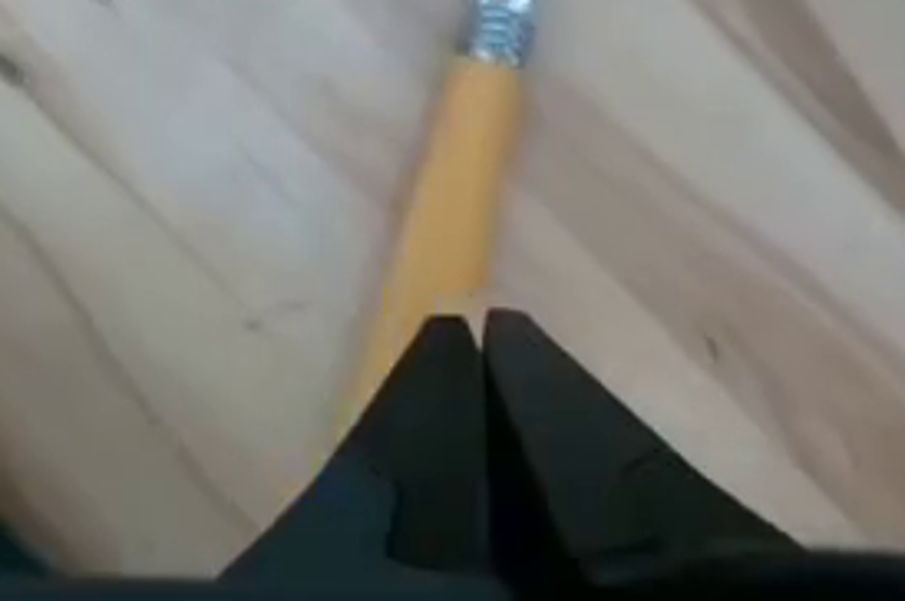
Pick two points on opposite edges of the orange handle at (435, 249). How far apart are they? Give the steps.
True span ≈ 1.8 cm
Endpoints: (399, 238), (491, 266)
Span in pixels = √((491 - 399)² + (266 - 238)²) = 96 px
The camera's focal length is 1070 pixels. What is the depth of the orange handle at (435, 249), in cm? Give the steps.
Depth = focal length × true span / span in pixels = 1070 × 1.8 / 96 = 20.1 cm
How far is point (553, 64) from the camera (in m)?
0.205
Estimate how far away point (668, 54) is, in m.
0.207
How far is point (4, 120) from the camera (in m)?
0.197
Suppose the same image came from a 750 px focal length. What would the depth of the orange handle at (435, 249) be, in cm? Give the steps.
Depth = focal length × true span / span in pixels = 750 × 1.8 / 96 = 14.1 cm
